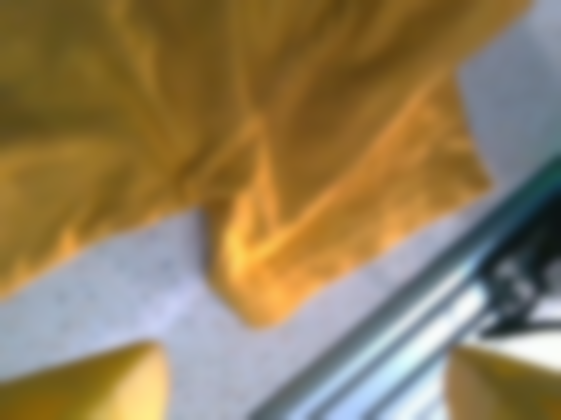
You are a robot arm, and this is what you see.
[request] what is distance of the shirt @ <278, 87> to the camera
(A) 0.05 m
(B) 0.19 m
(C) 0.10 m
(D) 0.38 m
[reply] (B)
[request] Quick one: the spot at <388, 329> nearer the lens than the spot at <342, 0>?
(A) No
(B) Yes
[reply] (A)
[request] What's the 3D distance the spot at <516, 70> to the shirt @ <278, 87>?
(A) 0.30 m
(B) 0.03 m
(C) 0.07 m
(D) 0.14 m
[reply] (D)
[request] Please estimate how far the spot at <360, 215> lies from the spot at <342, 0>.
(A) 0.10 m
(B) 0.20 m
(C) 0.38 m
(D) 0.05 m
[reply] (A)
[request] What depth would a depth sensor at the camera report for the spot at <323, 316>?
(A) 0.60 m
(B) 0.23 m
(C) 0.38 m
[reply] (B)
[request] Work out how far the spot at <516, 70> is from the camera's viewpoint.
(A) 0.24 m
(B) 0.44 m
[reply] (A)
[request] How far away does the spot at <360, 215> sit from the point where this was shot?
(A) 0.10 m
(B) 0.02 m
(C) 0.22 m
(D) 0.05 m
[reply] (C)
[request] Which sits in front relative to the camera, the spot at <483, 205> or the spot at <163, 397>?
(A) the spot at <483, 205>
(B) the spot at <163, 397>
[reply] (B)
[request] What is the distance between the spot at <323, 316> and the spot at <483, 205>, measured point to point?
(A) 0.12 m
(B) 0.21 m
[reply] (A)
